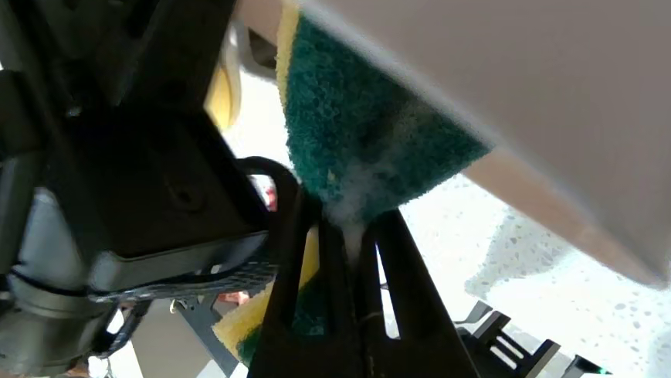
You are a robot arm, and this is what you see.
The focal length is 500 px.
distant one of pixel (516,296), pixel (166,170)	Pixel (516,296).
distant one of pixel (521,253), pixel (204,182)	Pixel (521,253).
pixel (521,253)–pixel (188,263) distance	203 mm.
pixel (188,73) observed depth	138 mm.
